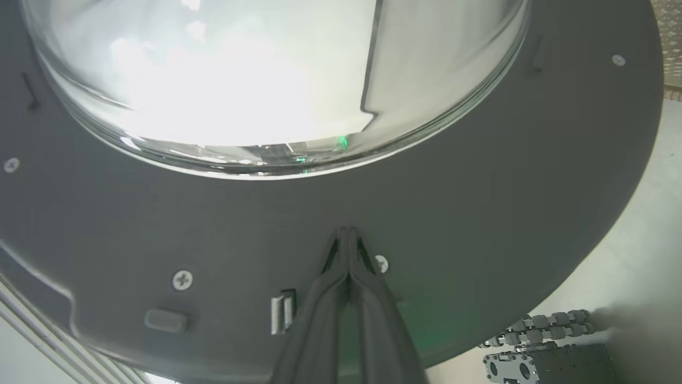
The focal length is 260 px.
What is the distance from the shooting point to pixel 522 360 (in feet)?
1.00
